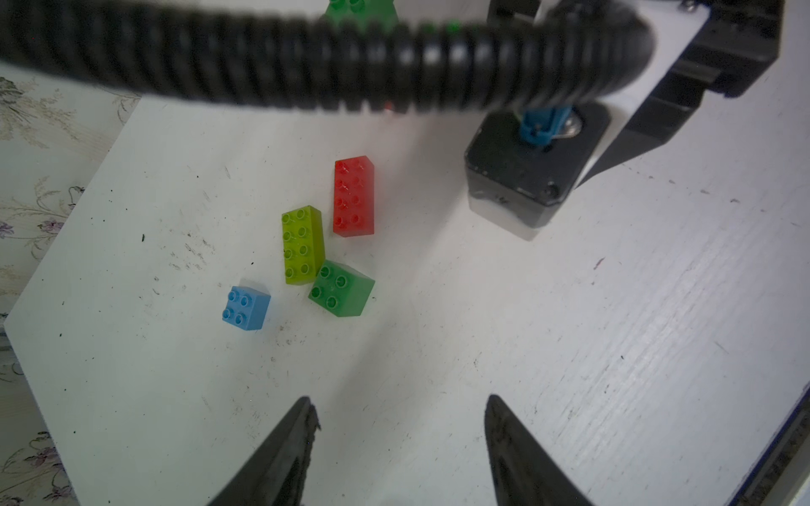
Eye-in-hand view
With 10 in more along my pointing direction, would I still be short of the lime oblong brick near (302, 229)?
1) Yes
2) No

2)

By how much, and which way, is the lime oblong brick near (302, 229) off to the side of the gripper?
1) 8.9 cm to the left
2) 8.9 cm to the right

1)

